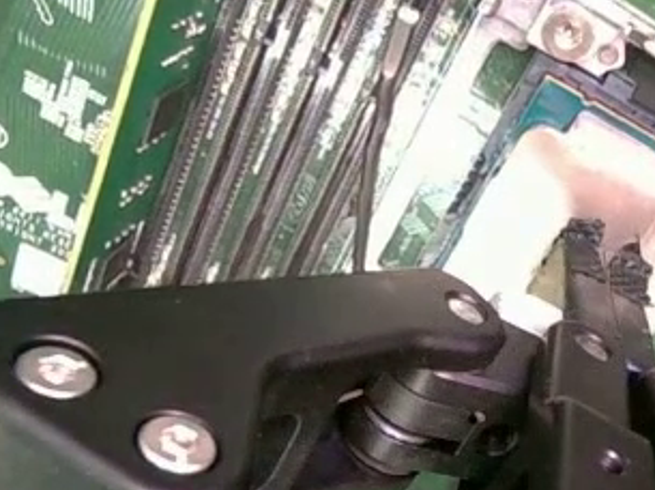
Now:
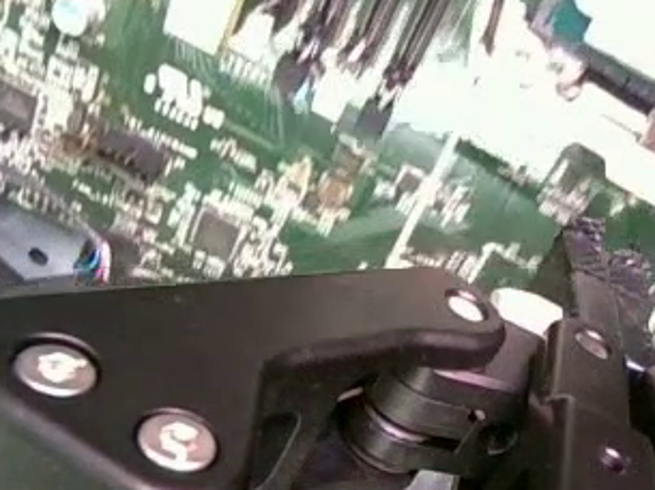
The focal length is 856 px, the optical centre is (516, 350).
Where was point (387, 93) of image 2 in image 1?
hidden
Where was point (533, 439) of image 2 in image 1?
on the gripper
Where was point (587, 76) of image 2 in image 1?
hidden
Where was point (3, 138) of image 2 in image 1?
out of view
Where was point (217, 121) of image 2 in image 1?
hidden
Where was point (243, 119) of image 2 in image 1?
hidden
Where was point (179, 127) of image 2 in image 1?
hidden
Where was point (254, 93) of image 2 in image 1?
hidden
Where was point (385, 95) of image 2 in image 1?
hidden
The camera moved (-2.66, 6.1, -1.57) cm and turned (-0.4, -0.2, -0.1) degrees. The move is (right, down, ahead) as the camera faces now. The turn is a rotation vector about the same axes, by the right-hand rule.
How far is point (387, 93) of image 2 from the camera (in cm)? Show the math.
Same point in image 1: hidden, so can't triangulate
Depth ≈ 19.6 cm
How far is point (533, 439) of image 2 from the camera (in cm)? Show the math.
Same point in image 1: it moves with the camera, so can't triangulate
Depth ≈ 9.9 cm
